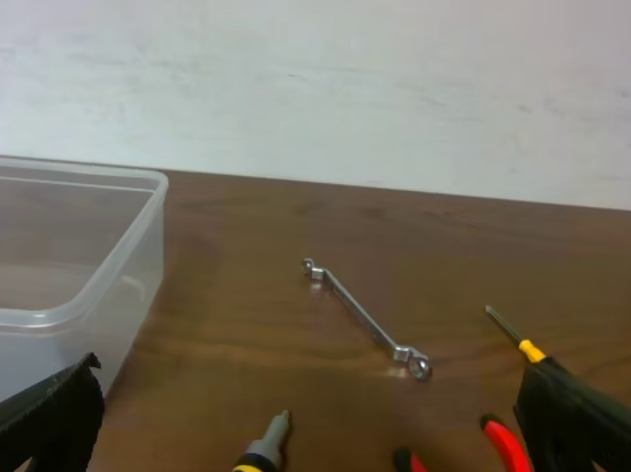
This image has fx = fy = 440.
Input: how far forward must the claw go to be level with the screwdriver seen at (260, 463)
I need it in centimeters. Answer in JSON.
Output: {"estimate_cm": 8.9}
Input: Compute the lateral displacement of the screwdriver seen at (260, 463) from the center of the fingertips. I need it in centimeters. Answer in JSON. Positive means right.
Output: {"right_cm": -2.4}
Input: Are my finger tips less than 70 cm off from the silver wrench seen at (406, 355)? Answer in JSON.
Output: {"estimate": true}
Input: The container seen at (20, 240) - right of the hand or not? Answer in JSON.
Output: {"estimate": false}
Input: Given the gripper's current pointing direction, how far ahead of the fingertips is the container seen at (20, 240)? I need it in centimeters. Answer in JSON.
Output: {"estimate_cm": 26.8}
